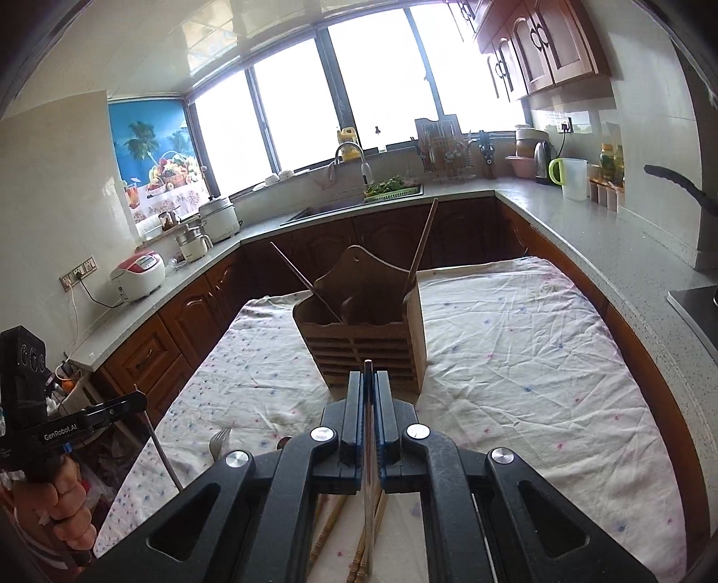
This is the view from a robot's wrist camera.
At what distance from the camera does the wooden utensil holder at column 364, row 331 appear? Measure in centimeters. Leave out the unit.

31.9

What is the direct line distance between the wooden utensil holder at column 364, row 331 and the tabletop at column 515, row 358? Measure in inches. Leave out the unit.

8.8

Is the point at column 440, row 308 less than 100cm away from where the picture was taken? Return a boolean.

true

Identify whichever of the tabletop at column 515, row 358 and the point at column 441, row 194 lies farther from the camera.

point at column 441, row 194

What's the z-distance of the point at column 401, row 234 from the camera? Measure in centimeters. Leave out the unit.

132.5

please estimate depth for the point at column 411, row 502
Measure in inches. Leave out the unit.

8.9

